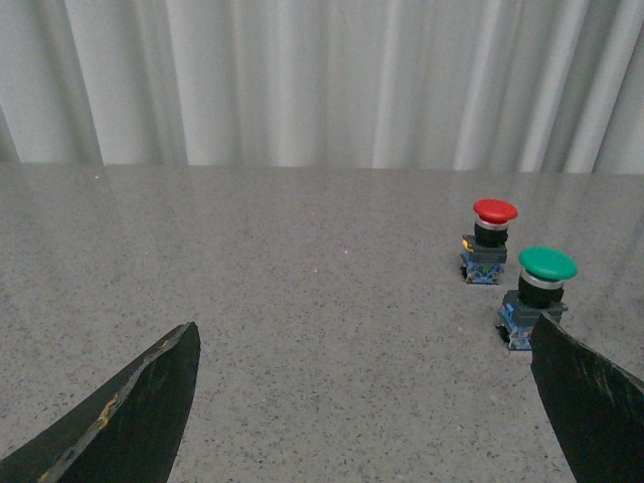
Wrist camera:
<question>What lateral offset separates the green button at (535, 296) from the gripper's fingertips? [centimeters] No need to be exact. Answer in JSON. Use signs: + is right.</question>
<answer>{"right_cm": 15}</answer>
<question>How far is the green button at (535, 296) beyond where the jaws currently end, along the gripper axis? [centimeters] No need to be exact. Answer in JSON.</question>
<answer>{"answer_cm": 15}</answer>
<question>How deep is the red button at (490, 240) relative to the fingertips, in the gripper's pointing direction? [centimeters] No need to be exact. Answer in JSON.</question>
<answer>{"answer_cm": 24}</answer>
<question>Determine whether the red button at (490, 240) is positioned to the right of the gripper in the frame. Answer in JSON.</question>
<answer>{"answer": true}</answer>
